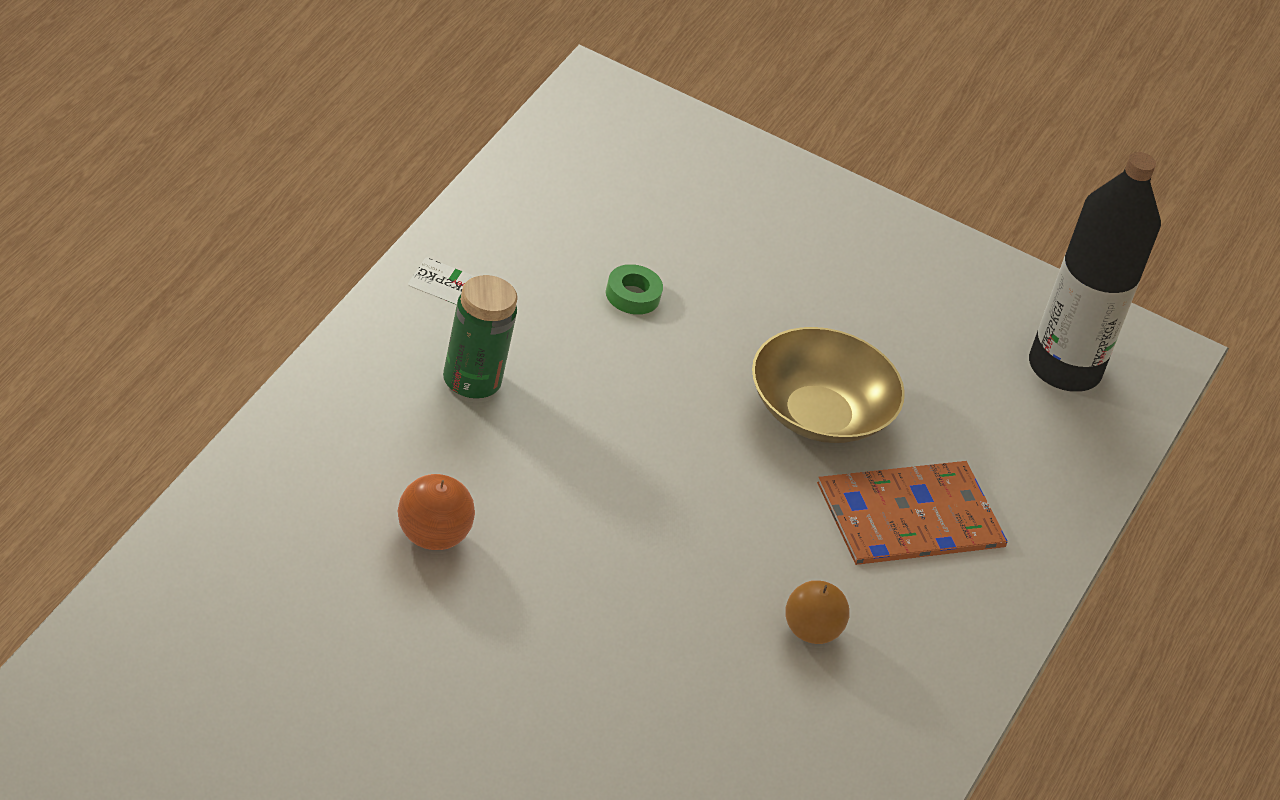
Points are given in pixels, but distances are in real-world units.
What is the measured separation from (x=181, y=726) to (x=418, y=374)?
57.0 centimetres

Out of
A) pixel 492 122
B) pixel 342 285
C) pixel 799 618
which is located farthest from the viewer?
pixel 492 122

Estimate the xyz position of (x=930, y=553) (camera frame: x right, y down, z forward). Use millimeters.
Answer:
(311, 165, 3631)

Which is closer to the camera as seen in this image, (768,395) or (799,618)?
(799,618)

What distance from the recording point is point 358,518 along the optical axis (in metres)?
3.520

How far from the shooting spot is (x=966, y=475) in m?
3.720

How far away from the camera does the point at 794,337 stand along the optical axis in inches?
148.90

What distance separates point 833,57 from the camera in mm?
5698

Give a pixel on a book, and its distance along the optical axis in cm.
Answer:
(911,512), 366.3 cm

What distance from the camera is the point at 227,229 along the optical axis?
5120 millimetres

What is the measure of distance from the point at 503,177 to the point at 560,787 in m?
0.904

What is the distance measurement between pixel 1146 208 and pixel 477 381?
75.4 centimetres

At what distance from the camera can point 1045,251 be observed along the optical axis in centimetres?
543.7

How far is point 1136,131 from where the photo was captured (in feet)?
18.722

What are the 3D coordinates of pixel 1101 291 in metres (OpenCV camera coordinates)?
(0.512, -0.120, 3.757)

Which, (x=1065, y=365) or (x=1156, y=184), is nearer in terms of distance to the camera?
(x=1065, y=365)

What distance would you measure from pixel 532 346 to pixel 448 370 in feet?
0.420

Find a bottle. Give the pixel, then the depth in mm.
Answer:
(1098, 279), 3747 mm

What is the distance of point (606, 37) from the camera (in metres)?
5.624
